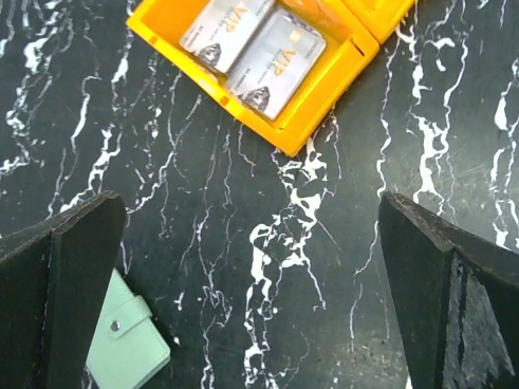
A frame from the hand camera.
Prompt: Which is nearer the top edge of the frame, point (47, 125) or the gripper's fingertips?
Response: Point (47, 125).

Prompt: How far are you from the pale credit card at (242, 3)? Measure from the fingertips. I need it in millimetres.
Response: 322 mm.

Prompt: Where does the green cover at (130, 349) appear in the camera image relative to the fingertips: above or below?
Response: Below.

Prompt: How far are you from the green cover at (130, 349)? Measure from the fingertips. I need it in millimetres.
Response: 328 mm.

